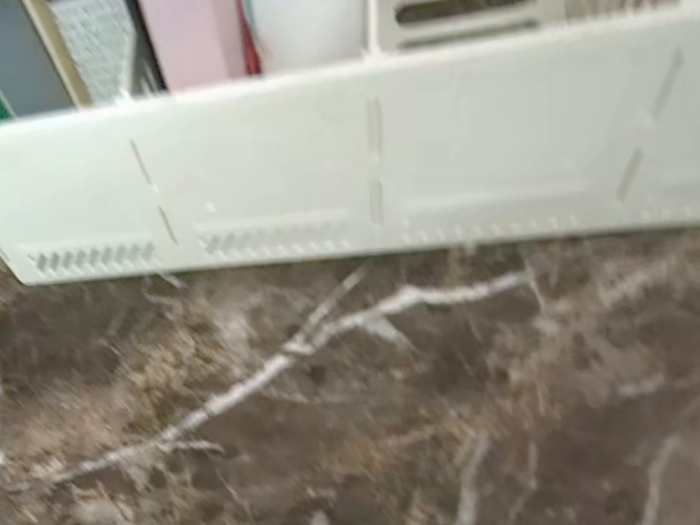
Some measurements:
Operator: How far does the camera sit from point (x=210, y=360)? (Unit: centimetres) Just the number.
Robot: 28.5
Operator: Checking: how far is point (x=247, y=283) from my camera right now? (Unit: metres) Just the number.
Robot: 0.303
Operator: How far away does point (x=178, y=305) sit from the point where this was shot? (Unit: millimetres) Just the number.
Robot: 300
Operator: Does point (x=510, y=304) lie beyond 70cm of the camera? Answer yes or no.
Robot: no
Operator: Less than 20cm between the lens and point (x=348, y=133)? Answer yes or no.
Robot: no
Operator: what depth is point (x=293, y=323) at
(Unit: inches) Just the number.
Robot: 11.5
